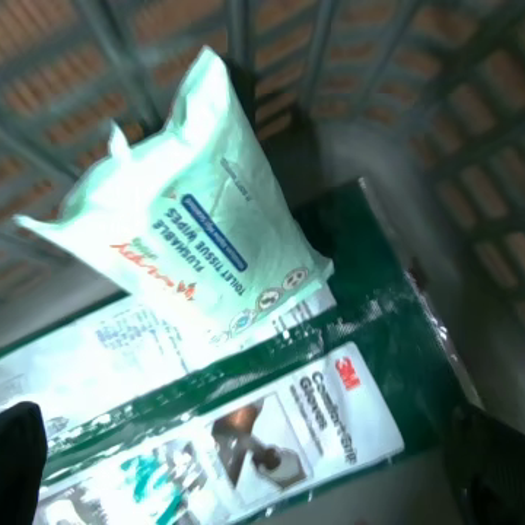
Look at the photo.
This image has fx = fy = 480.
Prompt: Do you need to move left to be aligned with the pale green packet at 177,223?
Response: yes

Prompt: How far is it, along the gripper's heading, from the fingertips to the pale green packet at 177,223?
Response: approx. 0.082 m

